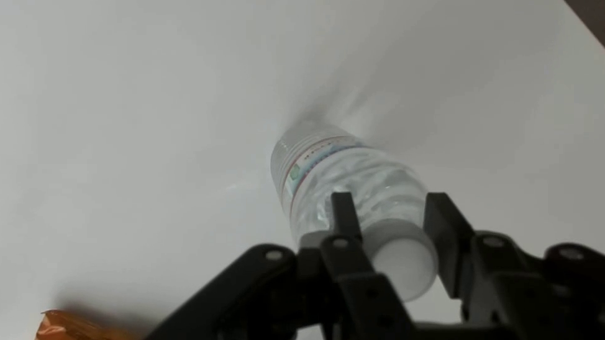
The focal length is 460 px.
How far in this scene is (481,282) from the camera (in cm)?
11.1

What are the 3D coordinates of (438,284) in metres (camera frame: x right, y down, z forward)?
(0.113, 0.096, 0.379)

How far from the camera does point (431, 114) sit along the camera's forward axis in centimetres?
34.7

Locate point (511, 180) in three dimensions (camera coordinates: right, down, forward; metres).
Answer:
(0.170, 0.008, 0.368)

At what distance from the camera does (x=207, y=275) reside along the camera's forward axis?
345mm

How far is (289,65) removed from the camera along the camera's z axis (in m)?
0.324

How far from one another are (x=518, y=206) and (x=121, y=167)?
311mm

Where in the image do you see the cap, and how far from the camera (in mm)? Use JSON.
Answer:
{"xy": [406, 267], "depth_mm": 143}

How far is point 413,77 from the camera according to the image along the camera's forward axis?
0.339 meters

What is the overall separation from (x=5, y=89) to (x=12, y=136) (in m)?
0.031

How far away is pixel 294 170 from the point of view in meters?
0.224

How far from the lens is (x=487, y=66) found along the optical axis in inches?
13.64

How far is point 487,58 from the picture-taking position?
0.345m

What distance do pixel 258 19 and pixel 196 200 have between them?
0.136 m

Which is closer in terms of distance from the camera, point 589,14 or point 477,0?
point 477,0

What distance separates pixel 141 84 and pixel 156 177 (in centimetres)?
6.6

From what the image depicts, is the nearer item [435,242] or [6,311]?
[435,242]

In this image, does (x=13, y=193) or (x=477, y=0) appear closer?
(x=13, y=193)
